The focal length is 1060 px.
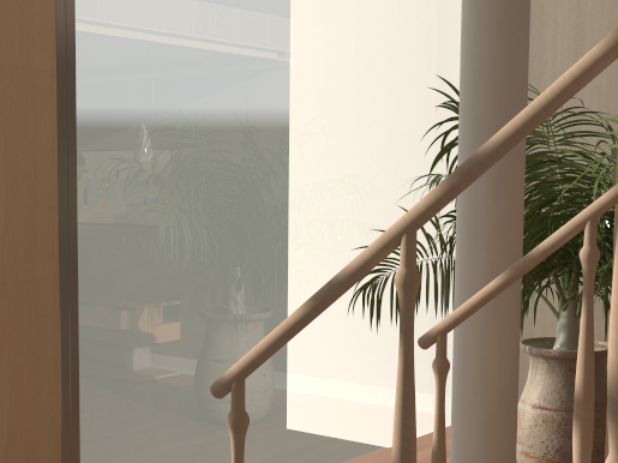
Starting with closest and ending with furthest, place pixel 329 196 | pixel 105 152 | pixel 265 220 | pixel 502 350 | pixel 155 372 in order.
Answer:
pixel 502 350
pixel 105 152
pixel 155 372
pixel 265 220
pixel 329 196

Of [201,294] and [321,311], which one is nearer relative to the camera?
[321,311]

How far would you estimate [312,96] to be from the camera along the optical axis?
5473mm

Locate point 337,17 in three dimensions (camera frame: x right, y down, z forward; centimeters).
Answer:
(14, -111, 563)

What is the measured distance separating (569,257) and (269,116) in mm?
1642

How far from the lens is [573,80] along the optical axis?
73.3 inches

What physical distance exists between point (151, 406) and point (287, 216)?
1.27 meters

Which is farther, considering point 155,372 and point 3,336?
point 155,372

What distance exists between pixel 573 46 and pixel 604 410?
2354 millimetres

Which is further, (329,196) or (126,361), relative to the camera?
(329,196)

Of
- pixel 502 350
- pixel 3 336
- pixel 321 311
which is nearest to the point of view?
pixel 321 311

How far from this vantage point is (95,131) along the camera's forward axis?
167 inches

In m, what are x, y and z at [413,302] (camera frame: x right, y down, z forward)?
(0.20, 0.14, 2.07)

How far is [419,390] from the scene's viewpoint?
6497mm

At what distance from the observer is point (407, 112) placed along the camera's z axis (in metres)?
6.25

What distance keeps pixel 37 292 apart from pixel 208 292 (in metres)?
1.03

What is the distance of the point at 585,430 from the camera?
283 centimetres

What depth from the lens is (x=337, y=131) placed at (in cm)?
567

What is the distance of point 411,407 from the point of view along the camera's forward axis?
6.80ft

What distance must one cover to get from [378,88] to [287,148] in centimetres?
91

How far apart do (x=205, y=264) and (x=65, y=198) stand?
0.91 meters

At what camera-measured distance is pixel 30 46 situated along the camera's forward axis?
3.95 metres

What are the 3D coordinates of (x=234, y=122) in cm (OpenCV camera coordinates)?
(-35, -50, 497)
